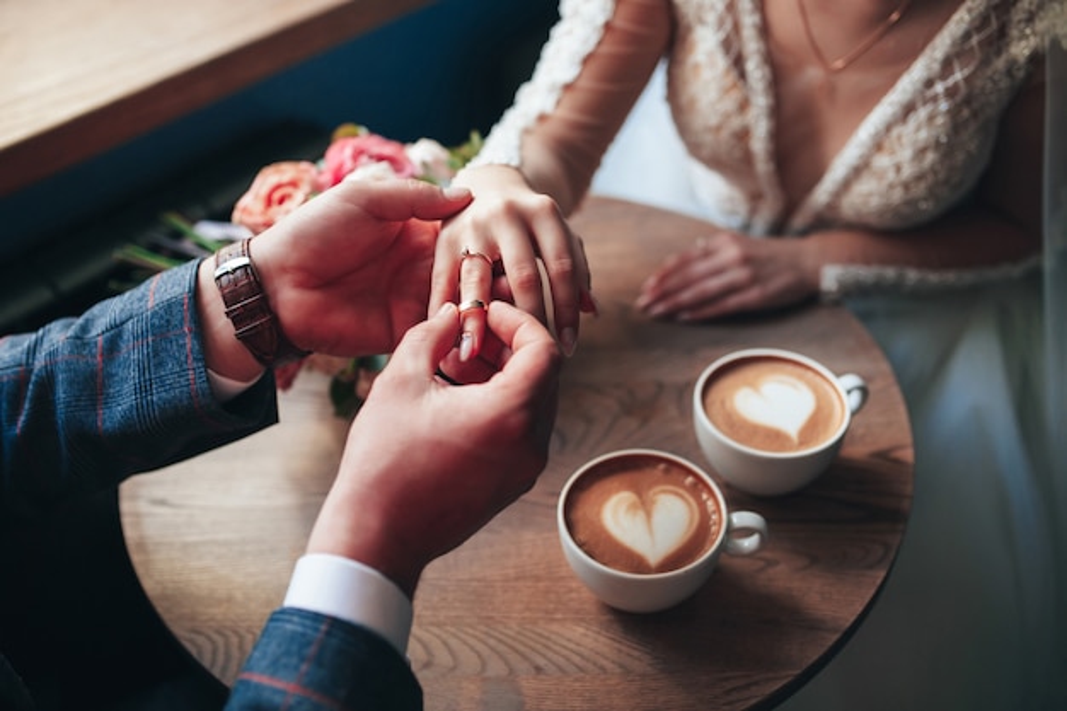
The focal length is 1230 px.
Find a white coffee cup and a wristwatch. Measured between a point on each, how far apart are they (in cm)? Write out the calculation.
White coffee cup: at (667, 580), depth ≈ 64.4 cm
Wristwatch: at (251, 307), depth ≈ 72.4 cm
Difference in the image plane ≈ 27.8 cm
Depth difference = 72.4 - 64.4 = 8.0 cm
Straight-line distance = √(difference in the image plane² + depth difference²) = √(27.8² + 8.0²) = 28.9 cm
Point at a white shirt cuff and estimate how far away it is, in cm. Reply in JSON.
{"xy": [351, 595], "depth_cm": 58.1}
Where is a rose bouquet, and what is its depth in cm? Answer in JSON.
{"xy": [283, 202], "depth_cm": 78.1}
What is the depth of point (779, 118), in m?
0.949
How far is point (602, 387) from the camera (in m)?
0.821
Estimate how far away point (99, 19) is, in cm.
107.3
